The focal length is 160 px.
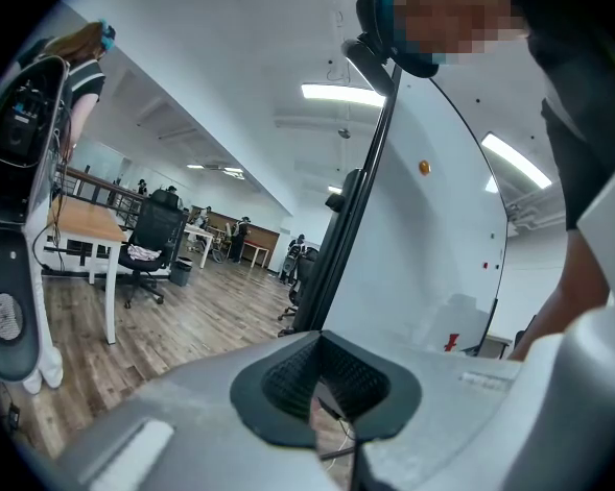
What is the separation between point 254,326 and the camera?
1702 mm

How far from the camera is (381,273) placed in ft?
0.79

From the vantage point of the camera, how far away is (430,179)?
0.906ft

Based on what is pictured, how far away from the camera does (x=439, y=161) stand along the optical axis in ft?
0.94

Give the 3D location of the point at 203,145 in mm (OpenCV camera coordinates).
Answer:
(-3178, -3047, 3881)

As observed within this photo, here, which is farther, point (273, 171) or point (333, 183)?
point (333, 183)

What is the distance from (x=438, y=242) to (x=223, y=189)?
576.0cm

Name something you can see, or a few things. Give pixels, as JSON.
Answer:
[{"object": "desk", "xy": [81, 224]}]

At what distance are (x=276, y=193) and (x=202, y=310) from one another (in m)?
2.99

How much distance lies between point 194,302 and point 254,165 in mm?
2554

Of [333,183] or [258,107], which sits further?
[333,183]

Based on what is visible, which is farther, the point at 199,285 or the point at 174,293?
the point at 199,285

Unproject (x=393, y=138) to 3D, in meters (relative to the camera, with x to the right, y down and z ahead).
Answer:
(0.158, -0.203, 0.241)

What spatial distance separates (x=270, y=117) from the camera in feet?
8.61

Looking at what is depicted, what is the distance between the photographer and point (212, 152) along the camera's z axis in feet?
13.79

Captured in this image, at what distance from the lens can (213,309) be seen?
1711 millimetres

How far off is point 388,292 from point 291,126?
344.1cm

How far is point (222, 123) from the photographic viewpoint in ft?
6.17
